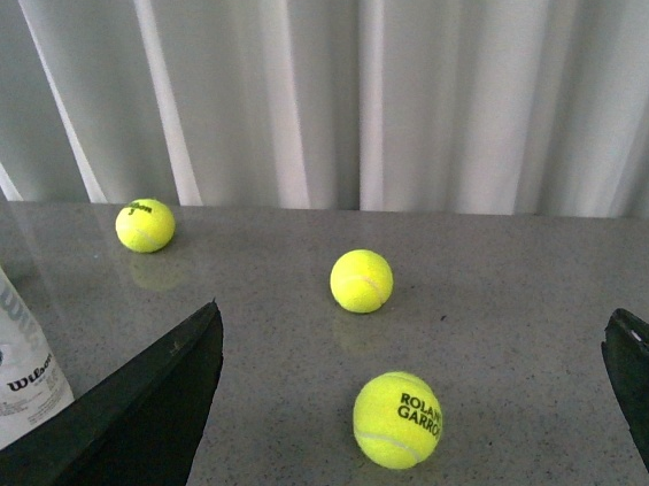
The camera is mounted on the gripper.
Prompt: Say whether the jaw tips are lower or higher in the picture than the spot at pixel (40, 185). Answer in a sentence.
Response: The jaw tips are lower in the picture.

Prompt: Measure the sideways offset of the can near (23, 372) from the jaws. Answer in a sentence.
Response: The side offset from the fingertips to the can near (23, 372) works out to 24.5 cm to the left.

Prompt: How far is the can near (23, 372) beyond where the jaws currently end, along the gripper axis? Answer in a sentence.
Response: Along where the gripper points, the separation between its tips and the can near (23, 372) is 13.9 cm.

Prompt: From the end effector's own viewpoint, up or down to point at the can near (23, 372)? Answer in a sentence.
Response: Pointing the TCP at the can near (23, 372) means moving it in the image down.

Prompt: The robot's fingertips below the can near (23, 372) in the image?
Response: No.

